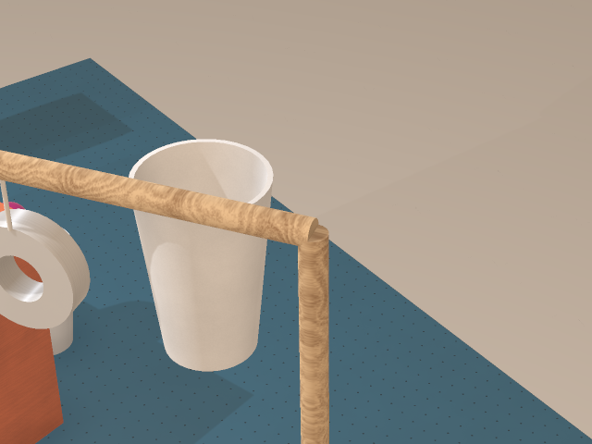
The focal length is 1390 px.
The z-distance from the camera to the cup at (203, 258) is 74 cm.
Of the surface at (439, 401) and the surface at (155, 208), the one sitting further away is the surface at (439, 401).
The cup at (203, 258) and the surface at (39, 433) are 54 cm apart.
Looking through the camera, the surface at (24, 363) is about 117 cm away.
Of the surface at (39, 433) and the surface at (181, 258), the one with the larger depth is the surface at (39, 433).
The surface at (398, 17) has a depth from the camera of 325 cm.
Measured from the camera, the surface at (475, 158) is 275 cm away.
